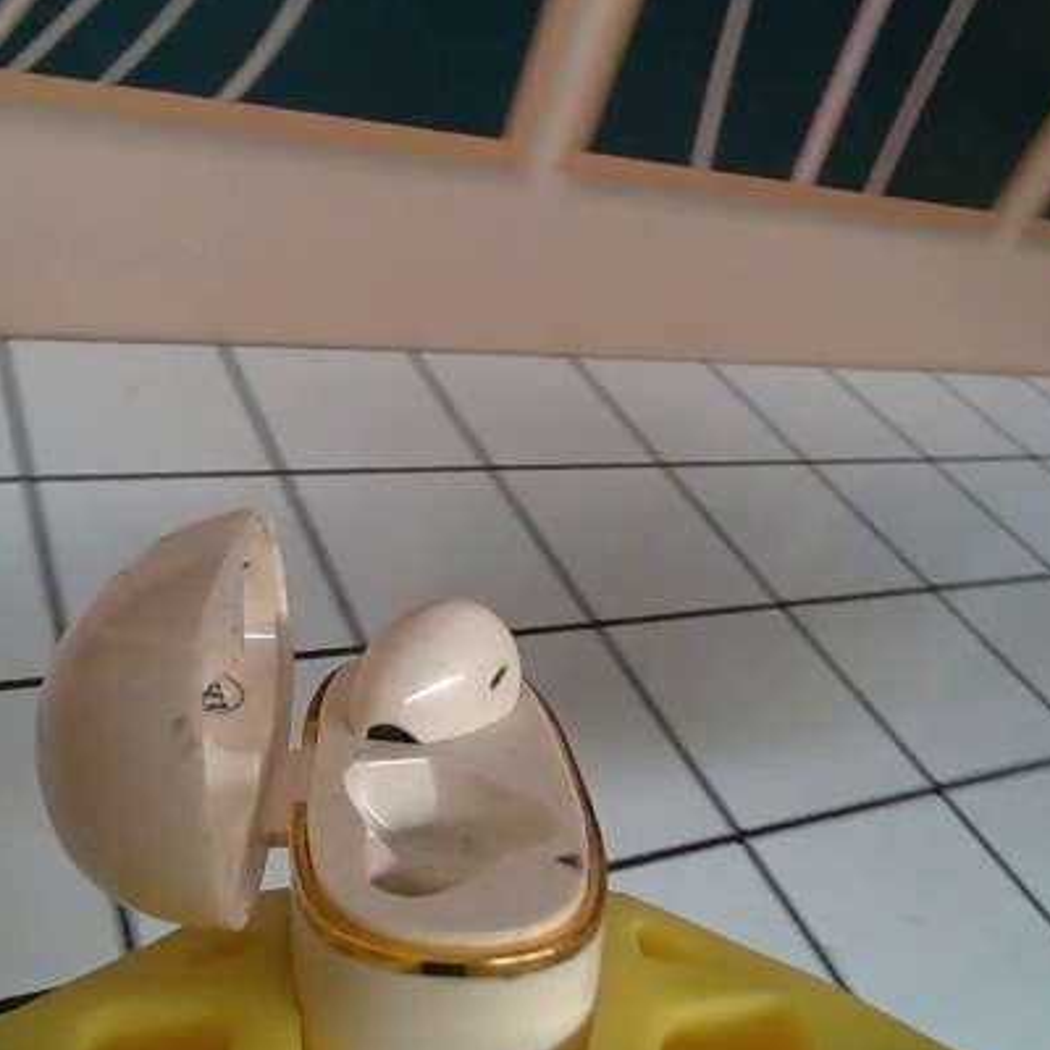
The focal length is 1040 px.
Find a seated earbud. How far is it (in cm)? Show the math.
Pixel: (439, 678)
Endpoints: (409, 615), (450, 739)
Apparent size = sqrt((450 - 409)^2 + (739 - 615)^2) = 131 px
True size: about 1.1 cm
Depth = focal length * true size / apparent size = 1040 * 1.1 / 131 = 8.7 cm
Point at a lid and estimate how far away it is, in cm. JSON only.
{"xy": [164, 699], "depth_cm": 6.2}
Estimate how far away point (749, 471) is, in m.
0.537
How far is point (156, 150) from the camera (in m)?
0.422
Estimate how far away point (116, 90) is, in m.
0.400
